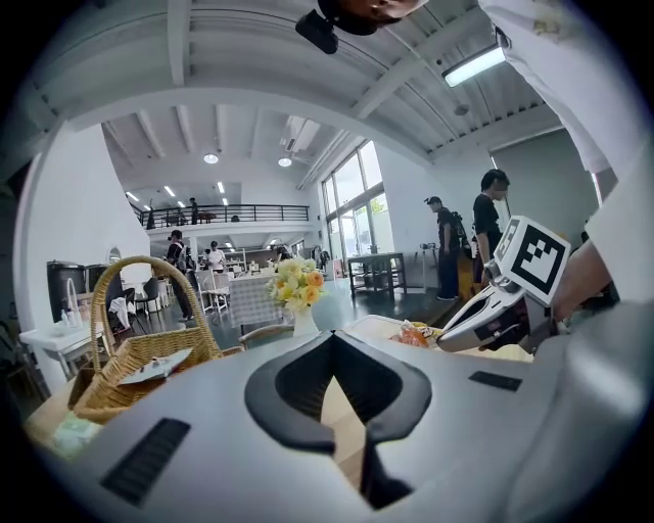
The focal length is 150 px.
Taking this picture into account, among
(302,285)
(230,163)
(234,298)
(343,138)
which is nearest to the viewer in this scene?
(302,285)

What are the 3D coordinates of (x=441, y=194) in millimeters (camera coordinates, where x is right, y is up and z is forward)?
(2095, 1199, 2394)

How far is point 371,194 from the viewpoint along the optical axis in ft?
13.739

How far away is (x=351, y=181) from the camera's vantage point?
4.901 metres

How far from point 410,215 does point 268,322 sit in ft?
10.624

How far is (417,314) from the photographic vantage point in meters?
1.819

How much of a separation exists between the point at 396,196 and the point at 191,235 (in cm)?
631.8

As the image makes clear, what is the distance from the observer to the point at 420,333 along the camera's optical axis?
184 millimetres

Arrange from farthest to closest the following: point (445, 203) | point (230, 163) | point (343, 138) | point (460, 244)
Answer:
point (230, 163), point (343, 138), point (445, 203), point (460, 244)

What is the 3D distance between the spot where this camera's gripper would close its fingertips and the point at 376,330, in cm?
57.7

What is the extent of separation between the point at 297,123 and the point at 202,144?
3365 mm

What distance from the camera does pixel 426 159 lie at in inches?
90.84

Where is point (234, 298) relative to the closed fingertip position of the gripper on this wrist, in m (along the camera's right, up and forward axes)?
(-1.054, -0.390, 1.413)

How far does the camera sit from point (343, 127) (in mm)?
1540

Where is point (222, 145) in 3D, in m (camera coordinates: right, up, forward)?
(-3.684, 3.900, 3.973)

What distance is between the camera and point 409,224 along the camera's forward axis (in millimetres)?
3049

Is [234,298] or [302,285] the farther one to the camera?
[234,298]

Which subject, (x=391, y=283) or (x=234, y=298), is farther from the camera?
(x=391, y=283)

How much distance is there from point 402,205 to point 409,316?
2.405 meters

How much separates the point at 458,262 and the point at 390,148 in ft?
6.877

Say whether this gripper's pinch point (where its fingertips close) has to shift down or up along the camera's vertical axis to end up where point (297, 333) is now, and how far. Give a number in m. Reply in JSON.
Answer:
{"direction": "down", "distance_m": 0.161}

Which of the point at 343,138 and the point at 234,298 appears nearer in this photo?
the point at 234,298

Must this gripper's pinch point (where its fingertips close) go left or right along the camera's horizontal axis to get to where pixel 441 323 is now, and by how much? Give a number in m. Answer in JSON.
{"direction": "right", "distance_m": 1.274}

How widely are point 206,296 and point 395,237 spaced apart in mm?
4252

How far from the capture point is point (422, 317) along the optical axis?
1702mm

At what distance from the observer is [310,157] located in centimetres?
520.8

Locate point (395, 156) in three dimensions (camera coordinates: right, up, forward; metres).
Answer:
(1.541, 2.371, 3.050)
